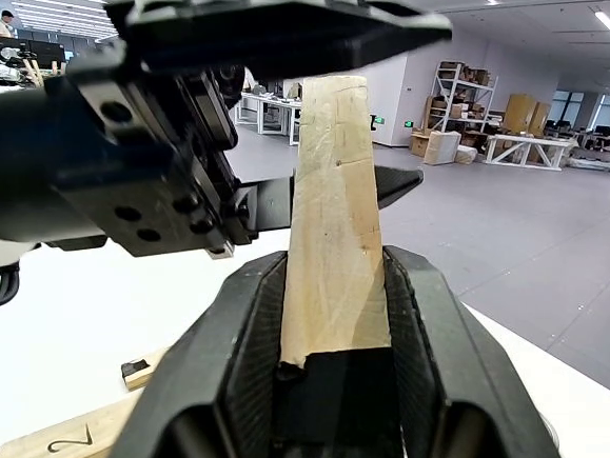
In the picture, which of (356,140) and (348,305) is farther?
(356,140)

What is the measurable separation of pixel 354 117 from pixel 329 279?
67mm

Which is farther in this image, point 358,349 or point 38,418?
point 38,418

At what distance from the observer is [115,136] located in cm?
10.2

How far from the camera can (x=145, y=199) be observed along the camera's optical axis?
10.8 cm

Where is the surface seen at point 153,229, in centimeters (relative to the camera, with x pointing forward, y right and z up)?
(11.9, -5.4, 0.0)

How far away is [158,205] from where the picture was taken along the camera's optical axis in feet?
0.36

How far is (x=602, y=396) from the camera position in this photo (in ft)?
1.02

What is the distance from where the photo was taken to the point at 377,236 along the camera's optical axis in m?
0.10

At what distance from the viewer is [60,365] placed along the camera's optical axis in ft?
1.05

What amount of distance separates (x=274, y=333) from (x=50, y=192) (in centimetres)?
9.1

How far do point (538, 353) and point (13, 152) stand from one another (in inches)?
19.30

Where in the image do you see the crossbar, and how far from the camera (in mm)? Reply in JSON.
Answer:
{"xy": [337, 215], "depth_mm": 102}

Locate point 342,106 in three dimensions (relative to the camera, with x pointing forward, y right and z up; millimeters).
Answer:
(126, 15, 48)

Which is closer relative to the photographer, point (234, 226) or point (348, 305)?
point (348, 305)

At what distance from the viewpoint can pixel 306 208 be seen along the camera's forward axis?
104mm

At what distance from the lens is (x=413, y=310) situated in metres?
0.06

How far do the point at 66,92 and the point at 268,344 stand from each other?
10.0cm
